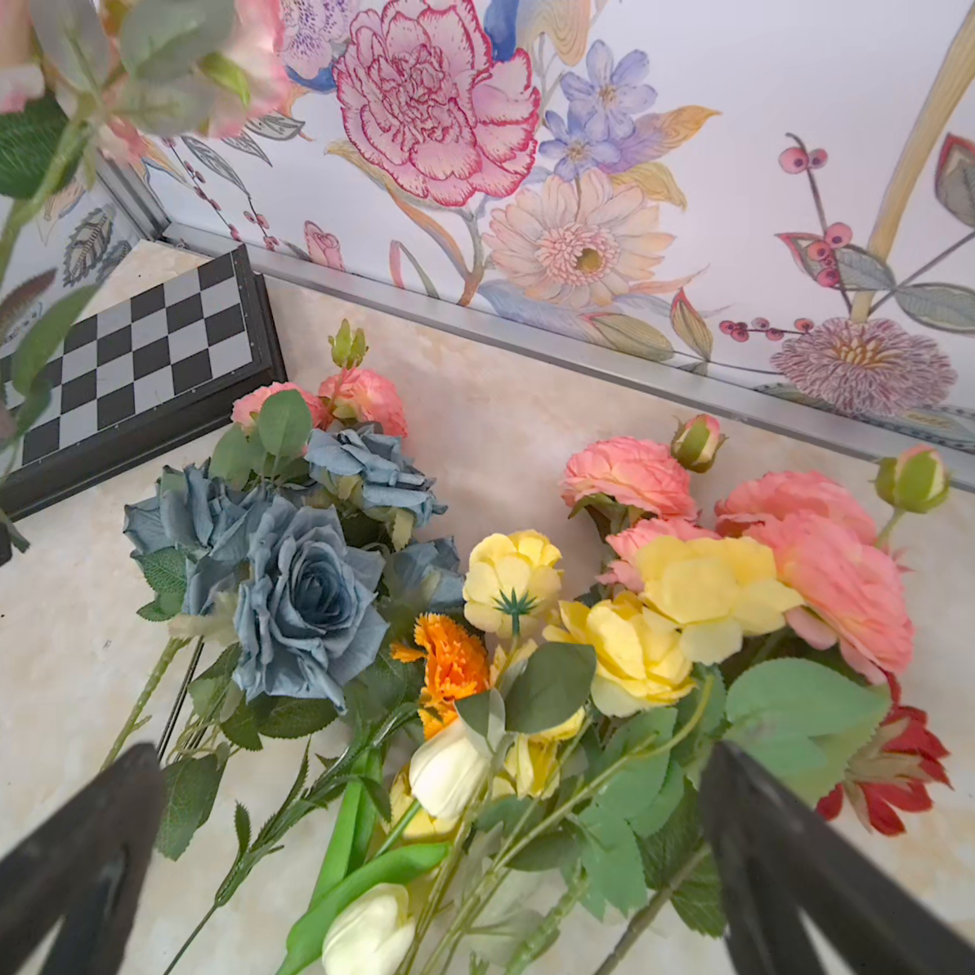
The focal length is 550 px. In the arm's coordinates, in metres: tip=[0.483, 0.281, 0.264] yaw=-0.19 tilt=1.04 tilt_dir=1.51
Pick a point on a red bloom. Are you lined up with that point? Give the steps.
Red bloom: pixel (892, 767)
Where the gripper would land if lowered straight down: (520, 817)
Error right in the image: about 0.160 m
Error up in the image: about 0.017 m
Image right, in the arm's axes = (cos(yaw), sin(yaw)) = (cos(-0.19), sin(-0.19)) = (0.982, -0.189)
Image up, in the arm's axes = (-sin(yaw), cos(yaw)) = (0.189, 0.982)
Move = error right * image right + error up * image up = 0.160 * (0.982, -0.189) + 0.017 * (0.189, 0.982) = (0.160, -0.014) m
Goal = tip + move = (0.483, 0.281) + (0.160, -0.014) = (0.643, 0.267) m
Distance to move = sqrt(0.160^2 + (-0.014)^2) = 0.161 m
Lined up (within 0.02 m)? 0.161 >= 0.02, so no
